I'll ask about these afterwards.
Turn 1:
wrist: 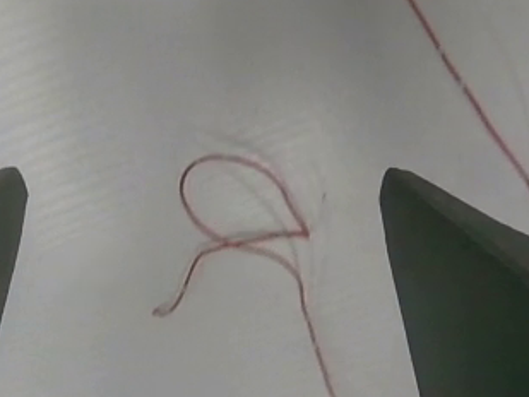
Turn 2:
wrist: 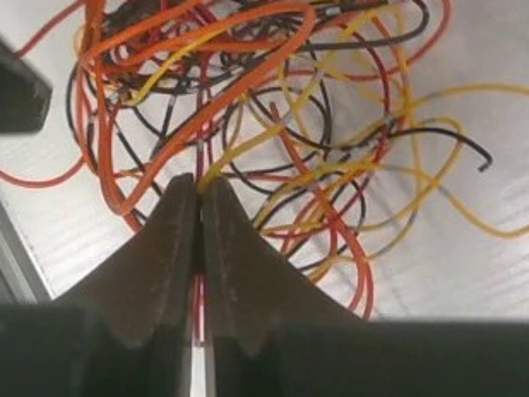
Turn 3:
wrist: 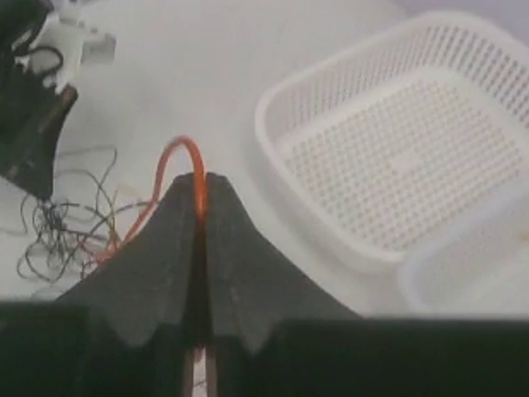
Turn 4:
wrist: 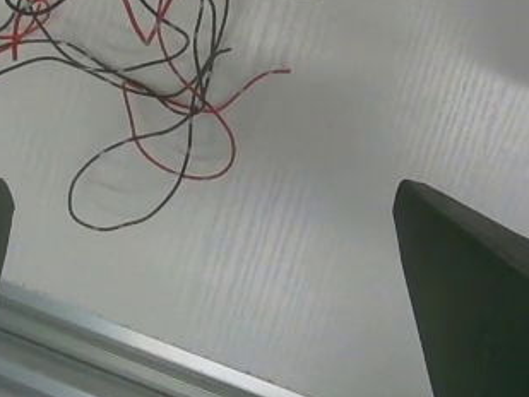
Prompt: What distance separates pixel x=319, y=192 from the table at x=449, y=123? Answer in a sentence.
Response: Measured point to point, pixel x=319, y=192 and the table at x=449, y=123 are 6.4 centimeters apart.

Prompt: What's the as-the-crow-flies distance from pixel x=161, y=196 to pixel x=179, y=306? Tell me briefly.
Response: The Euclidean distance from pixel x=161, y=196 to pixel x=179, y=306 measures 5.5 centimeters.

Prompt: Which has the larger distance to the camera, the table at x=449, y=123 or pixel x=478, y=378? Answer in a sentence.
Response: Between the table at x=449, y=123 and pixel x=478, y=378, the object deeper in the scene is the table at x=449, y=123.

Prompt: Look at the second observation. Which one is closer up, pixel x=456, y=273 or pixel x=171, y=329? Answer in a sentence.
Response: Looking at pixel x=456, y=273 and pixel x=171, y=329, the camera sits closer to pixel x=171, y=329.

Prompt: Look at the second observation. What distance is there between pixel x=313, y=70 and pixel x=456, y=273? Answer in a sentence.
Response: Measured in 3D, the distance from pixel x=313, y=70 to pixel x=456, y=273 is 7.6 centimeters.

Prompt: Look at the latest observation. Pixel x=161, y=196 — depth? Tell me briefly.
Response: Pixel x=161, y=196 sits 31.3 centimeters from the camera.

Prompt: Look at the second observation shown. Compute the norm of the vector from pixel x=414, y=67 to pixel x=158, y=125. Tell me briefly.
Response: The distance of pixel x=414, y=67 from pixel x=158, y=125 is about 8.9 centimeters.

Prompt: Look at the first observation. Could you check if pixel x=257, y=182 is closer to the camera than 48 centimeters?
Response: Yes.

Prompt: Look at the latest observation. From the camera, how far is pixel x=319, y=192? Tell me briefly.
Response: The range from the camera to pixel x=319, y=192 is 30.7 centimeters.

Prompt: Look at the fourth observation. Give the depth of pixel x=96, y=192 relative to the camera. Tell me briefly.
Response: In camera coordinates, pixel x=96, y=192 has a depth of 31.6 centimeters.

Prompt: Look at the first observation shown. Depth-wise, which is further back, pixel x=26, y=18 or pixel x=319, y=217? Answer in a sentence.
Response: Comparing how far pixel x=26, y=18 and pixel x=319, y=217 are from the camera, the farther is pixel x=319, y=217.

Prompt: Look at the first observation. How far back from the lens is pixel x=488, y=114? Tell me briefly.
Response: In camera coordinates, pixel x=488, y=114 has a depth of 26.7 centimeters.

